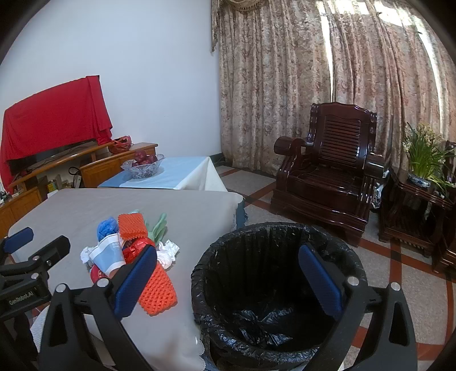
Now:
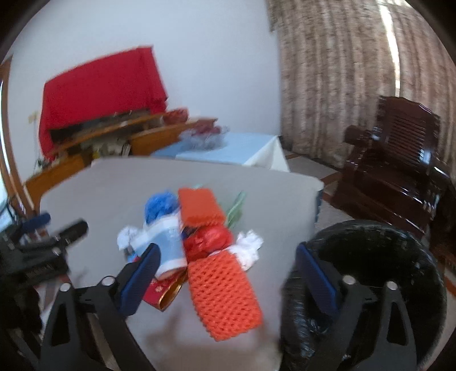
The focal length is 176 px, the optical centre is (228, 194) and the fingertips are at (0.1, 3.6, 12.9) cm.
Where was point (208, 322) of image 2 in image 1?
[143, 305]
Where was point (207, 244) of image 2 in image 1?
[138, 251]
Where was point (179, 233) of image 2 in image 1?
[119, 245]
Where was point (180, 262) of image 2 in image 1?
[120, 264]
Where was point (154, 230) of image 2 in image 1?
[102, 245]
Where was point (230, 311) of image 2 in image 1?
[155, 294]
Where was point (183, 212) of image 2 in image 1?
[120, 231]
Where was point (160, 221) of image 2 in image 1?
[106, 238]
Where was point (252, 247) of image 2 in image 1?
[170, 252]
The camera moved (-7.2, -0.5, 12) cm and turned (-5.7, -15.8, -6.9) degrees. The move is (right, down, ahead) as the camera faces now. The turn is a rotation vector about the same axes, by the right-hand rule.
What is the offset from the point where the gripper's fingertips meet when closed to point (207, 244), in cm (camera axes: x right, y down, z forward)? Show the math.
Match in image 1: (138, 251)
Lens distortion: too large to triangulate
Depth by eye ≈ 24.2 cm
Right of the camera = (x - centre x) · depth / focal length = (207 - 228) · 24.2 / 176 = -2.9 cm
Down from the camera = (y - centre y) · depth / focal length = (244 - 194) · 24.2 / 176 = 6.9 cm
From the fingertips = (right, down, depth) - fingertips = (-2.9, 6.9, 24.2) - (0.1, 3.6, 12.9) = (-3.0, 3.3, 11.3) cm
Between the fingers? no
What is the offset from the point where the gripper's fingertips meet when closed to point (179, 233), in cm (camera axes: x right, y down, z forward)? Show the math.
Match in image 1: (119, 245)
Lens distortion: too large to triangulate
Depth by eye ≈ 23.1 cm
Right of the camera ≈ -6.6 cm
Down from the camera ≈ 5.4 cm
From the fingertips = (right, down, depth) - fingertips = (-6.6, 5.4, 23.1) - (0.1, 3.6, 12.9) = (-6.7, 1.8, 10.2) cm
Between the fingers? no
